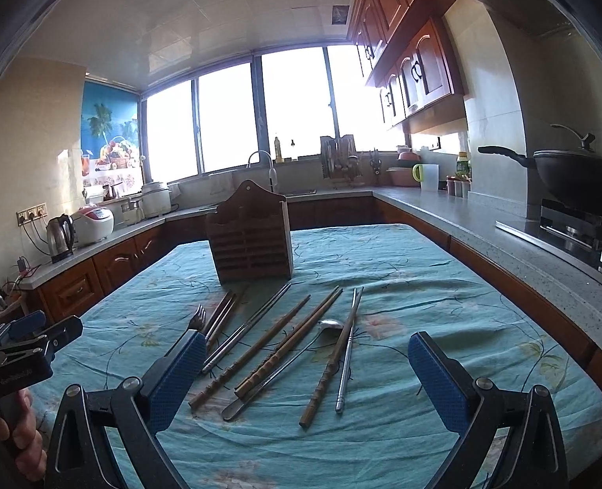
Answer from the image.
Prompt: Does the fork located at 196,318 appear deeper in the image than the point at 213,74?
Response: no

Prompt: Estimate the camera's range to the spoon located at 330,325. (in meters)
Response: about 0.27 m

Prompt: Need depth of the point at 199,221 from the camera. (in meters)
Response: about 1.51 m

